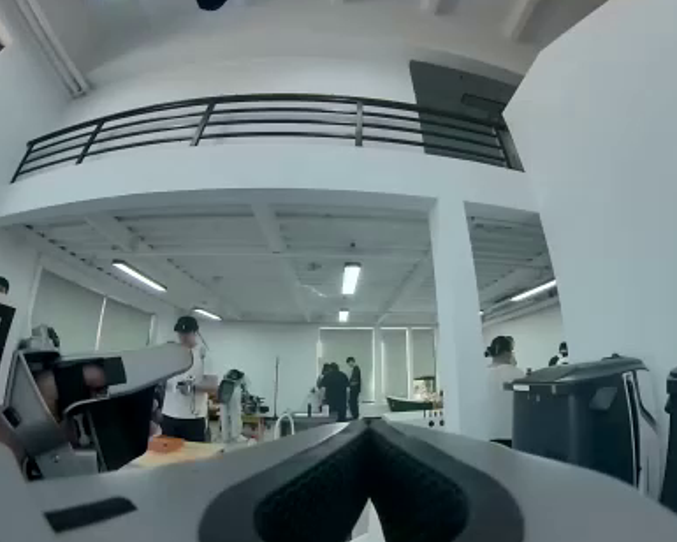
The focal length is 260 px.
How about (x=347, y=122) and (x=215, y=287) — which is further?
(x=215, y=287)

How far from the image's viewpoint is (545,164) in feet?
6.065

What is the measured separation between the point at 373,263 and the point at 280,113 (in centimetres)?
226.2

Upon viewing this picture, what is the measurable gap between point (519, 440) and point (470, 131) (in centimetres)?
280.1

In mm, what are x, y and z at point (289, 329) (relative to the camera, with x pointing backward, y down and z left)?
(-6379, 1428, 1215)

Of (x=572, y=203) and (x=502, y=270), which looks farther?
(x=502, y=270)

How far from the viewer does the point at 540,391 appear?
904 mm

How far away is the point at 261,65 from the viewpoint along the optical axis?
9.445 feet

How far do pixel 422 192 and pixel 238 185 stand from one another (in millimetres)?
1394

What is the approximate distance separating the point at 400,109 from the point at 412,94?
1.952 ft

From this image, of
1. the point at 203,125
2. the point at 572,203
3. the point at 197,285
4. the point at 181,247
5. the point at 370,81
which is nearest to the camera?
the point at 572,203

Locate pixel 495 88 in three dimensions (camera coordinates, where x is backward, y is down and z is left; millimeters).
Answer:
(-4106, -3605, -2925)

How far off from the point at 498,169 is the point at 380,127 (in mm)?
1175

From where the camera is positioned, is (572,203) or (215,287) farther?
(215,287)

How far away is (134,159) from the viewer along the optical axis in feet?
6.737

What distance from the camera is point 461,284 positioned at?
5.509ft

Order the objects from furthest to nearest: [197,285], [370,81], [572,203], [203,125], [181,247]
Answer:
[197,285], [181,247], [370,81], [203,125], [572,203]

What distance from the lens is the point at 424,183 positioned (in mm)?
1974

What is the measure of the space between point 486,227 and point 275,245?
2372mm

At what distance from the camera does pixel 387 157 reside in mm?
2058

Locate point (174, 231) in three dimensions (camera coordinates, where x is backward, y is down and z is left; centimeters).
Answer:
(-299.5, -49.0, 197.7)

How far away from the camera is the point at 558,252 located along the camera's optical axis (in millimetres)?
1728

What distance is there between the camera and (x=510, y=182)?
6.689ft
